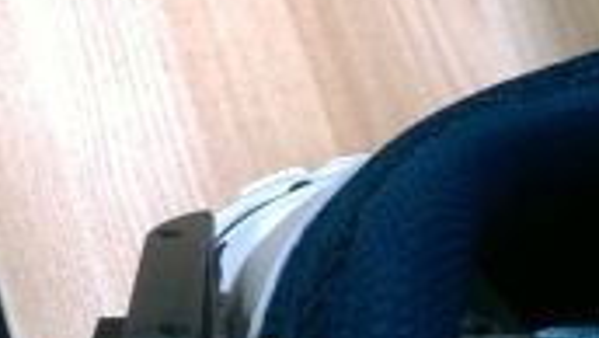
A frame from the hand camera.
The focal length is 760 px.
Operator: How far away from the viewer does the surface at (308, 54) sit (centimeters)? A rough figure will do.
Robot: Estimated at 18 centimeters.
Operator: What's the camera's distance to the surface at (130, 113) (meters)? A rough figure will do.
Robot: It's about 0.17 meters away.
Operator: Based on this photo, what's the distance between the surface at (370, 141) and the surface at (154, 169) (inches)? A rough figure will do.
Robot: 2 inches or so.
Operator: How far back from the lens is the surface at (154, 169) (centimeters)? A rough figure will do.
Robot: 17 centimeters.
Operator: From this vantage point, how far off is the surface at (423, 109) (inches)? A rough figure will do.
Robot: Roughly 7 inches from the viewpoint.
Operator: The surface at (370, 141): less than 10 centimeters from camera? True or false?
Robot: false
